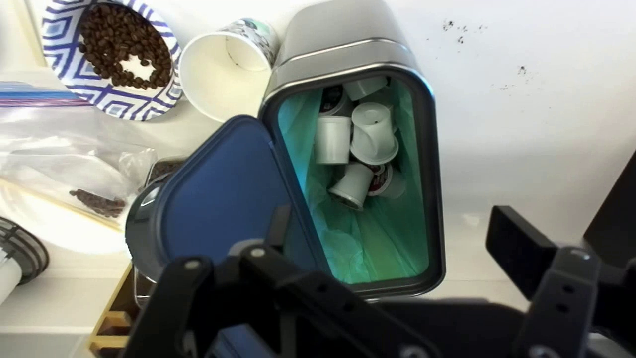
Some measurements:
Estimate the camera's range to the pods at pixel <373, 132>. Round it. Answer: About 34 cm from the camera.
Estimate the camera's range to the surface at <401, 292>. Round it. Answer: About 37 cm from the camera.
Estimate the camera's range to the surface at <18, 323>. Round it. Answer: About 64 cm from the camera.
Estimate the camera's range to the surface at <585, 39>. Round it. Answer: About 42 cm from the camera.
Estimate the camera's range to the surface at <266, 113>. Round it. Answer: About 25 cm from the camera.
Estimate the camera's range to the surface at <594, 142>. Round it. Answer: About 50 cm from the camera.
